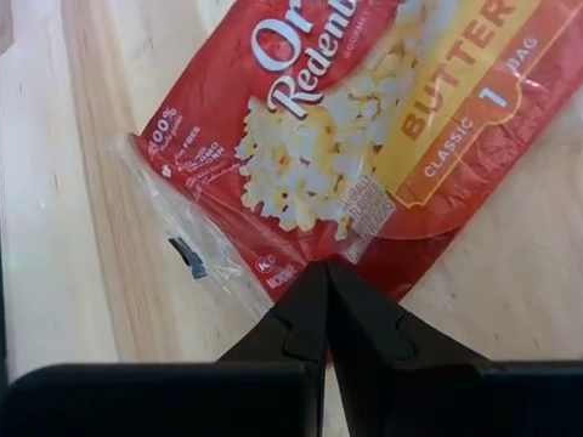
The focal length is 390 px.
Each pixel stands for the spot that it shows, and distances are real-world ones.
How far is the spot at <570, 159> from the spot at <216, 313>? -> Around 0.104m
What depth does the camera see the spot at <91, 37> at? -> Around 0.184m
The spot at <276, 62> — depth? -> Around 0.108m
how far away is the spot at <524, 75> from the spot at <276, 62> -> Around 0.061m
is the spot at <57, 266> further away than 0.4m from cam
Reply YES or NO. -> NO
Looking at this photo, is the spot at <216, 313> or the spot at <570, 159> farther from where the picture was taken? -> The spot at <216, 313>
From this vantage point, how far off is the spot at <524, 75>? -> Around 0.086m
